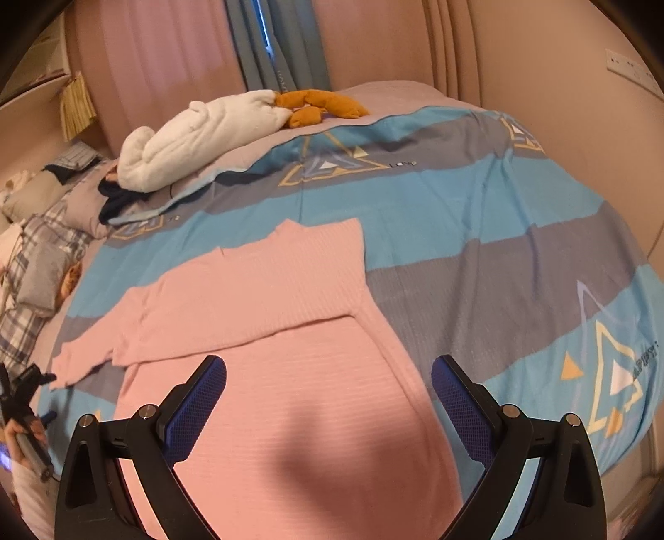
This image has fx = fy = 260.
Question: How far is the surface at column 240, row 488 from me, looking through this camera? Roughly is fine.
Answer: 16 cm

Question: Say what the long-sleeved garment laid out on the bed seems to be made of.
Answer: It seems to be made of soft, ribbed knit fabric.

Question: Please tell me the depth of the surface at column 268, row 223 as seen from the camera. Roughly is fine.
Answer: 43 cm

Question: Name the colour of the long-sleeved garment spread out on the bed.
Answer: The garment is pink.

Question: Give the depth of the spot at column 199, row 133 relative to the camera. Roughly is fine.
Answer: 52 cm

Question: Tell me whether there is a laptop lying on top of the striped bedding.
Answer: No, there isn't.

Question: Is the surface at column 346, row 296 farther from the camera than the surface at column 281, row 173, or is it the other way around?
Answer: the surface at column 281, row 173

